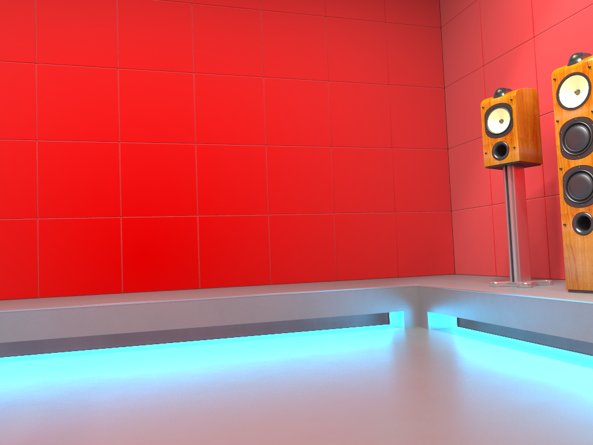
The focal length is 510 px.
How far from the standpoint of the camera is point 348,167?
3872 mm

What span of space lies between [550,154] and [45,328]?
2.96 m

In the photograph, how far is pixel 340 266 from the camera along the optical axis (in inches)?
150

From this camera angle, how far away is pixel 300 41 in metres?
3.83

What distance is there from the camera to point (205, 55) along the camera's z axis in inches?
142

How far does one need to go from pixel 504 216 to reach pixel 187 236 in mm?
2165

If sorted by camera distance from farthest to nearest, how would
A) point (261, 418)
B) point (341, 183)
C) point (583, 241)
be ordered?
point (341, 183) > point (583, 241) > point (261, 418)

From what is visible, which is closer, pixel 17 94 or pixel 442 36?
pixel 17 94

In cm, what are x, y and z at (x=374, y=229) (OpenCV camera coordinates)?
(59, 5, 390)

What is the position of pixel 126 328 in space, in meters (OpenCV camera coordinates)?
(-0.86, 0.53, 2.60)

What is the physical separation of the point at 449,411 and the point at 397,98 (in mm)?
2986

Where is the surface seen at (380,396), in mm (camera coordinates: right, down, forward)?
(271, 559, 1651)

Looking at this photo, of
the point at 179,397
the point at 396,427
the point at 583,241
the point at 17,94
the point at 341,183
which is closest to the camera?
the point at 396,427

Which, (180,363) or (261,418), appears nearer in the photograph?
(261,418)

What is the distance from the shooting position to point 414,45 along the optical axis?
411 centimetres

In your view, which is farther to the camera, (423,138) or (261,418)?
(423,138)

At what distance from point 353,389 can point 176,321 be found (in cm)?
123

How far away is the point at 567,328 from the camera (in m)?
1.99

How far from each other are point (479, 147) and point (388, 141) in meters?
0.67

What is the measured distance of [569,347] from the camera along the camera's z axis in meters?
2.23

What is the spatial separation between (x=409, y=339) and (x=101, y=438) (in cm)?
169

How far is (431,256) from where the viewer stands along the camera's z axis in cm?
402

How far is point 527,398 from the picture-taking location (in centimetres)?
156
